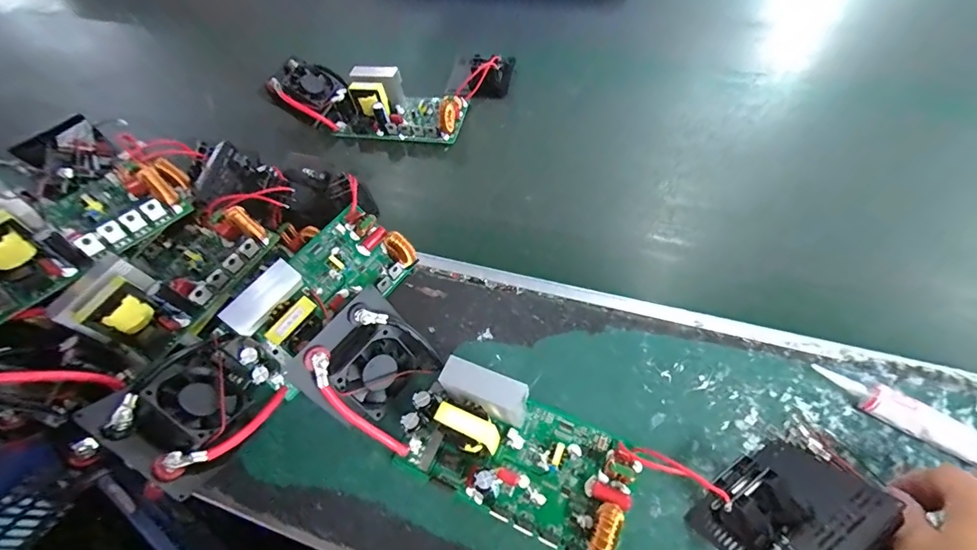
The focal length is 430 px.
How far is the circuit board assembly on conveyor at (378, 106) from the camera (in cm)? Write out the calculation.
Opposite edges: (265, 90), (468, 110)
Actual size ≈ 29.0 cm
Size in pixels = √((468 - 265)² + (110 - 90)²) = 204 px
Depth = focal length · actual size / size in pixels = 430 · 29.0 / 204 = 61.1 cm
